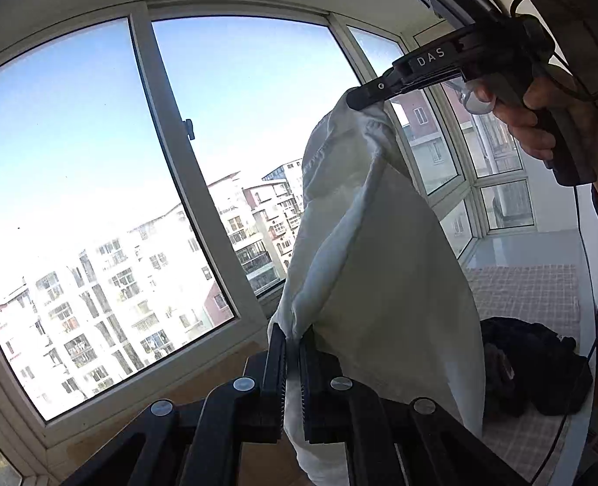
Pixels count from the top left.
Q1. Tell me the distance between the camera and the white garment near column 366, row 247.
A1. approx. 4.8 inches

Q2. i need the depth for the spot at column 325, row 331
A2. approx. 4.3 inches

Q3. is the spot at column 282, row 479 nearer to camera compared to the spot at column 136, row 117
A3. nope

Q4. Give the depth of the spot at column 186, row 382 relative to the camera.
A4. approx. 16.1 inches

